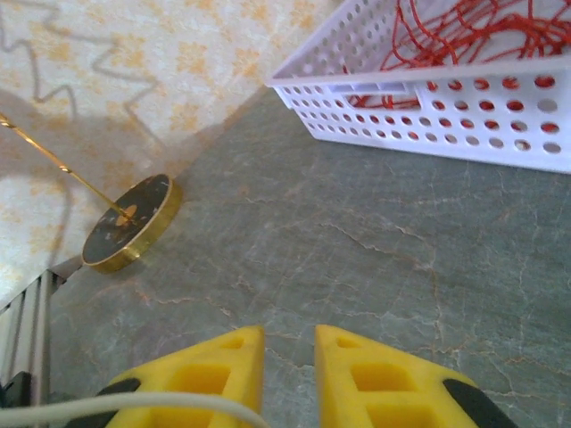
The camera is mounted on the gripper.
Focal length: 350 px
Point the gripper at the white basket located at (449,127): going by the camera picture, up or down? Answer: up
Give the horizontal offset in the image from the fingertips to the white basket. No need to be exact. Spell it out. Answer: eleven centimetres right
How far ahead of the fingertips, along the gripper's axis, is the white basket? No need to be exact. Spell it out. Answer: sixteen centimetres
